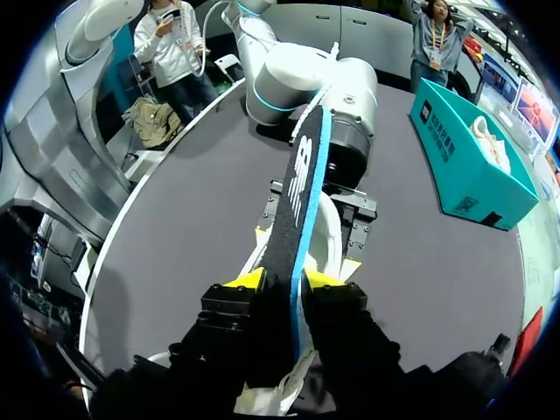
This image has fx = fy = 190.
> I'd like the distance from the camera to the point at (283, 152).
Depth: 35.2 cm.
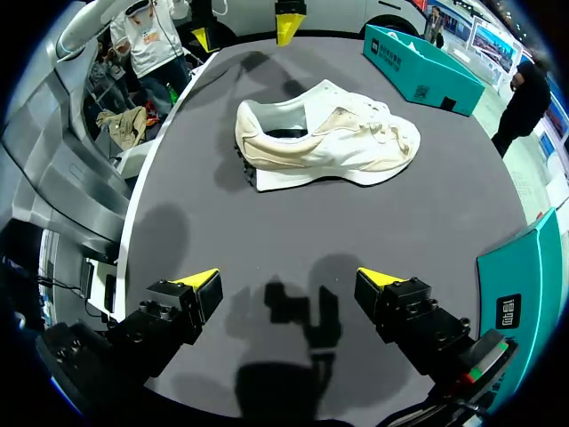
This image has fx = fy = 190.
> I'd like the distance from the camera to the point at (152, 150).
Depth: 36.4 cm.
